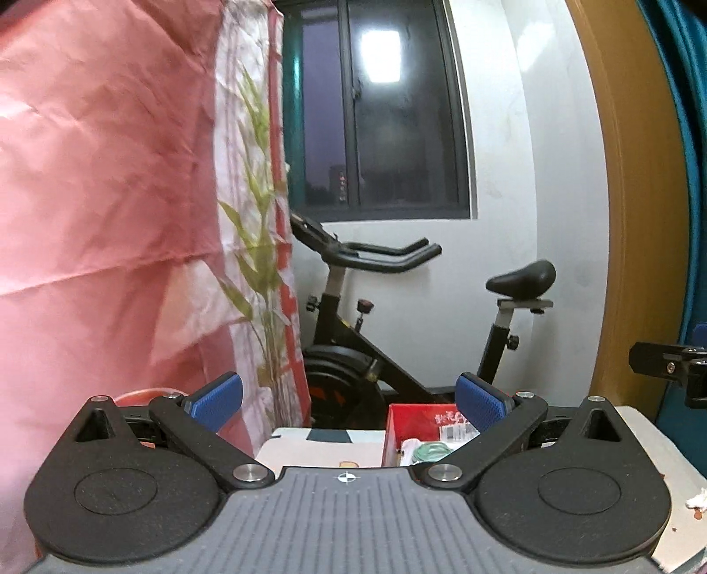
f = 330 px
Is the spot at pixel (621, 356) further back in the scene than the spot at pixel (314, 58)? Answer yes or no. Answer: no
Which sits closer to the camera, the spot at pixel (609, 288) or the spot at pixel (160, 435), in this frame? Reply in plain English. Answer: The spot at pixel (160, 435) is nearer.
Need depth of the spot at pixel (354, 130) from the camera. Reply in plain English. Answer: Close to 136.9 centimeters.
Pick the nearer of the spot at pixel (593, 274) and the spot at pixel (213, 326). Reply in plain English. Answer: That would be the spot at pixel (213, 326).
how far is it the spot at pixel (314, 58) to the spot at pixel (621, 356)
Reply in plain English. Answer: 177.6 centimeters
